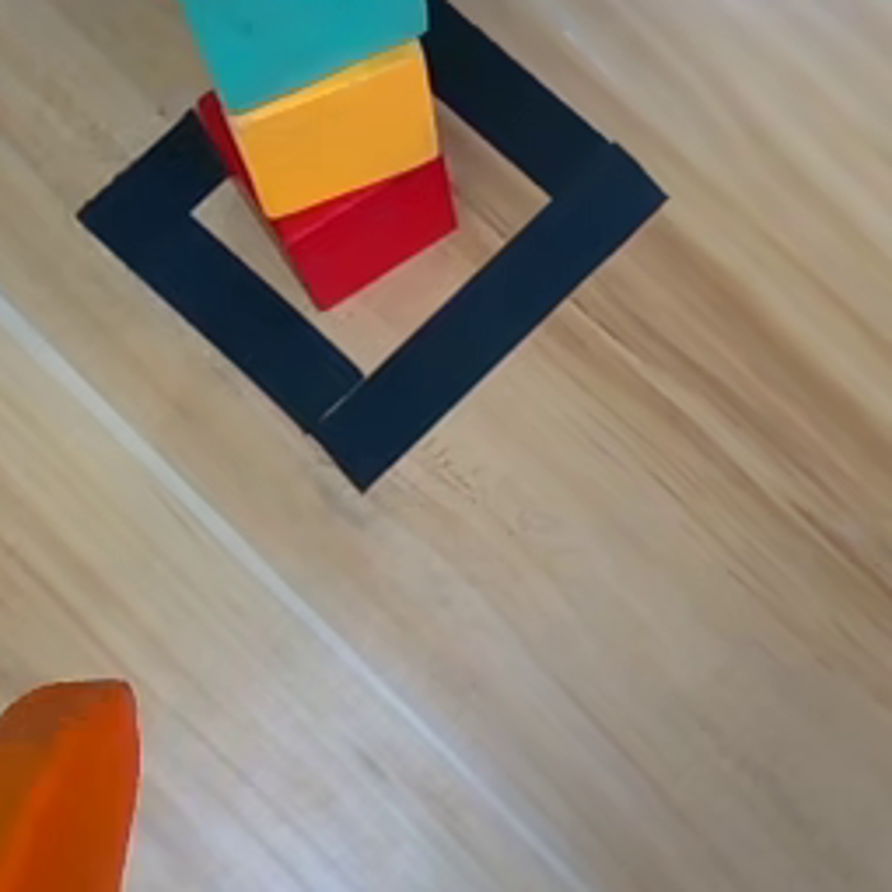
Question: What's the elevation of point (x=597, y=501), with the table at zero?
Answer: 0.0 centimeters.

